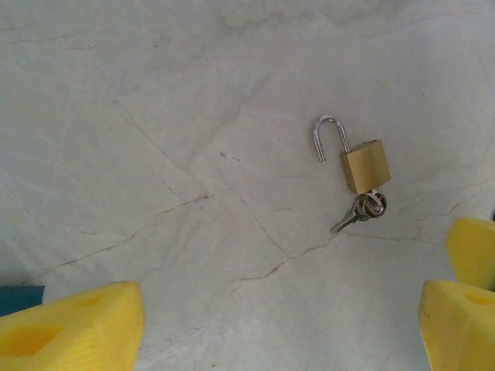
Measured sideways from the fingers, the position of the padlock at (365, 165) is 0.048 metres to the right.
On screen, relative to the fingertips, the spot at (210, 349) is lower.
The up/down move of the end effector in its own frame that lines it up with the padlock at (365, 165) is 0.023 metres down.
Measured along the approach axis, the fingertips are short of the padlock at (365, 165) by 0.119 metres.
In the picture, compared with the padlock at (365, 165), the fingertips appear lower.
